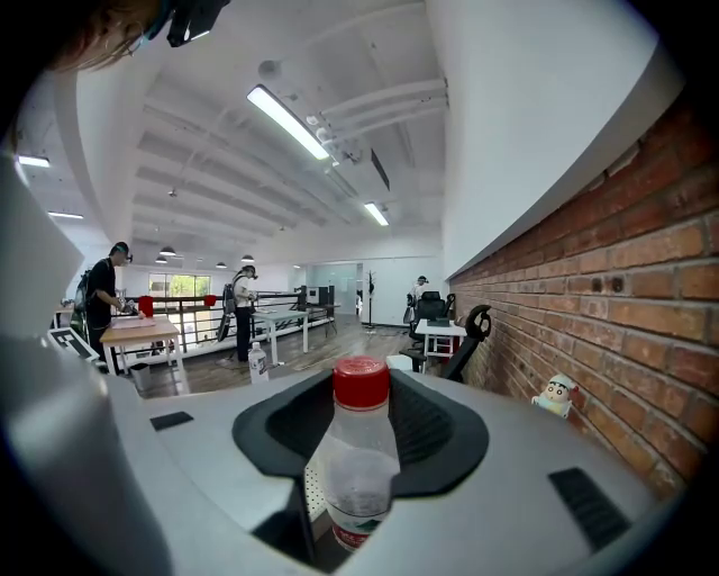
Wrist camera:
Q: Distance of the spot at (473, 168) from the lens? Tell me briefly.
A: 2.7 feet from the camera.
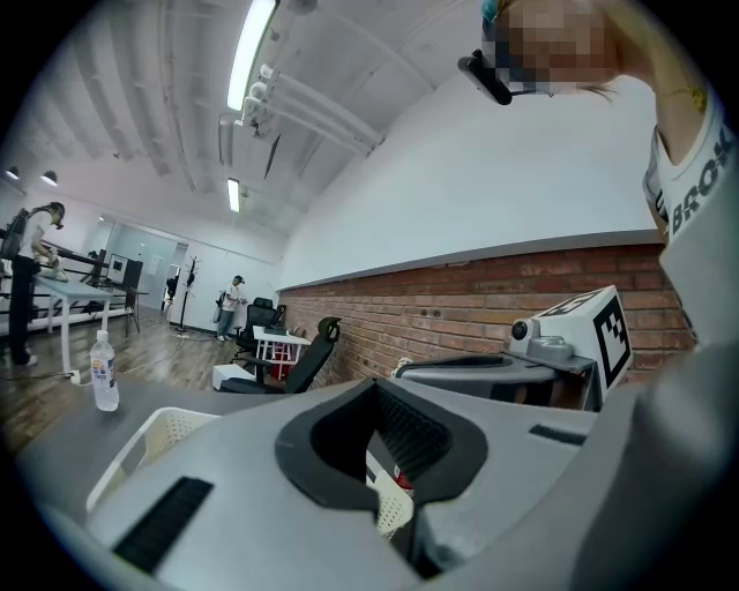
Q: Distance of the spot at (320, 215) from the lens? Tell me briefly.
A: 7.6 feet from the camera.
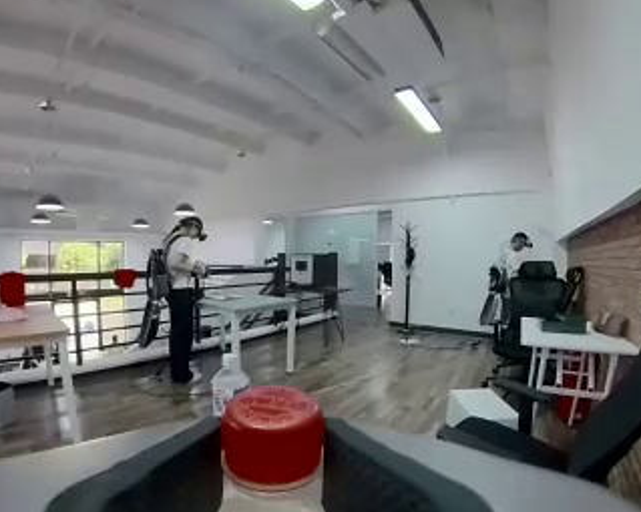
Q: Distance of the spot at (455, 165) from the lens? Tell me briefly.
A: 15.0 feet from the camera.
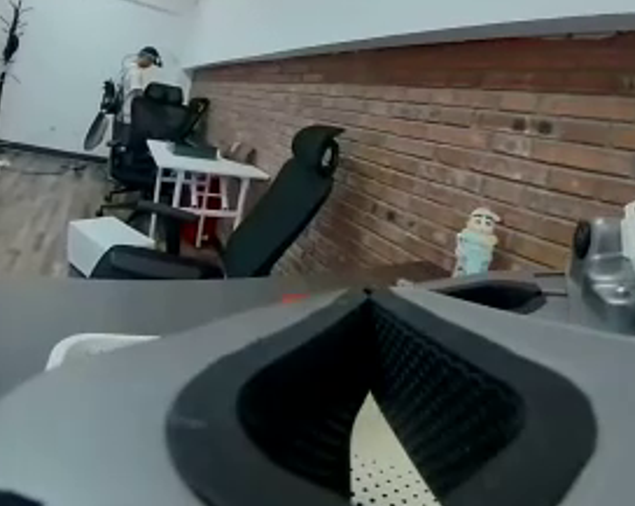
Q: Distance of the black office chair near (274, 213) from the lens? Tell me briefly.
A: 4.2 feet from the camera.
